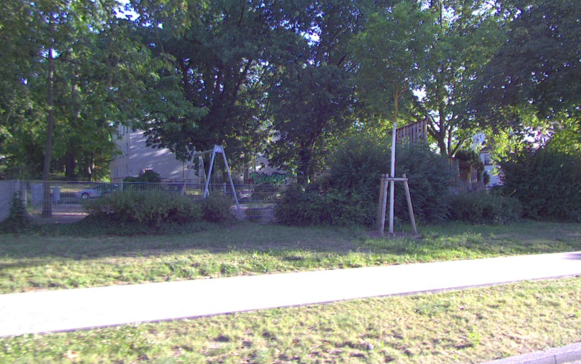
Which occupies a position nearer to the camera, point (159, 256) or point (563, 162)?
point (159, 256)

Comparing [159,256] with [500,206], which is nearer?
[159,256]

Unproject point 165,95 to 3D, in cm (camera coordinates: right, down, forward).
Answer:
(-356, -238, 1283)

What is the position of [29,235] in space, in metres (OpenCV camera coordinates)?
(-5.04, 0.99, 8.65)

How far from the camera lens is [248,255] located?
7.49m

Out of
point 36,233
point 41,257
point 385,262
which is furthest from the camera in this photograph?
point 36,233

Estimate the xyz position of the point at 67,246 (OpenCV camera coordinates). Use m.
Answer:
(-3.67, 1.02, 7.41)

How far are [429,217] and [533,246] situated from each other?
333 centimetres

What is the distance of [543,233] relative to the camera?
37.0 ft

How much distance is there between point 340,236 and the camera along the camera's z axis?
31.6 ft

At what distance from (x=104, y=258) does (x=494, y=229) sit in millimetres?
9167

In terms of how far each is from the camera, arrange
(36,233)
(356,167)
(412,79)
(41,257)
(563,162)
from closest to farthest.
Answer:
1. (41,257)
2. (36,233)
3. (412,79)
4. (356,167)
5. (563,162)

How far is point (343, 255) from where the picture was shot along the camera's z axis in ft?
26.0

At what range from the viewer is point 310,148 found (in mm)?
31776

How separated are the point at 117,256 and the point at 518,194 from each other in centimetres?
1379

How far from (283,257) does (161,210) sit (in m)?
3.70

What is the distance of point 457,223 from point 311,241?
5.49m

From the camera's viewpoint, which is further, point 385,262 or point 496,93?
point 496,93

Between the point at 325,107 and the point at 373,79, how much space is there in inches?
691

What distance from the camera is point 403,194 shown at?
10.5 m

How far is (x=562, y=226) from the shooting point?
12.6 meters

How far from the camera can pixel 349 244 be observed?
8.79 metres

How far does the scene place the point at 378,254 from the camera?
8261 mm
